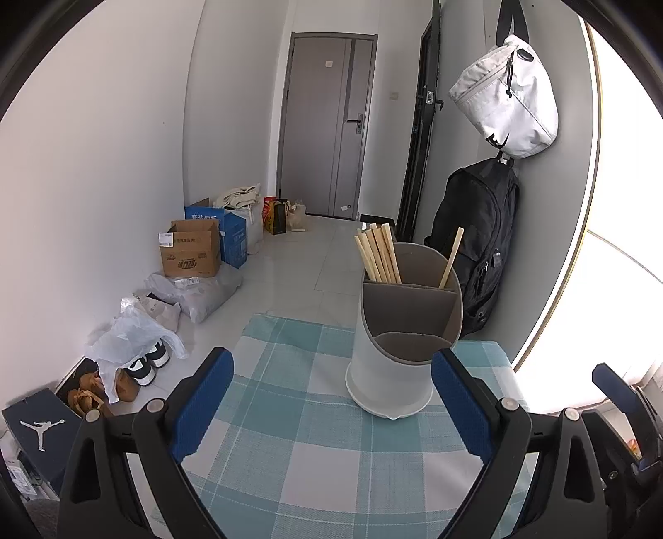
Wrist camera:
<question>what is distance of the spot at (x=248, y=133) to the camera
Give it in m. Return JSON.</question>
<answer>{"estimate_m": 1.71}</answer>
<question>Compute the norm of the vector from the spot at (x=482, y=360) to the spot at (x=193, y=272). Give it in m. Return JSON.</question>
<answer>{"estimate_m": 1.12}</answer>
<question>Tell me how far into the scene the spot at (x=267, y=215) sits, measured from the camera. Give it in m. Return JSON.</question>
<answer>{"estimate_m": 1.91}</answer>
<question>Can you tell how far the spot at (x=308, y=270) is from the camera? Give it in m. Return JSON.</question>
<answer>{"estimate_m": 1.50}</answer>
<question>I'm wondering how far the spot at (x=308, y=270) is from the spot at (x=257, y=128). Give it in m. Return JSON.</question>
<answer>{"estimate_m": 1.39}</answer>
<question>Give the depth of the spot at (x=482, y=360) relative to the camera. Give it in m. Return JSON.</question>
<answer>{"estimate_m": 0.36}</answer>
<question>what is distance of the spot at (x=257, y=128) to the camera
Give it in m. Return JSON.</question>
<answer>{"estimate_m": 1.83}</answer>
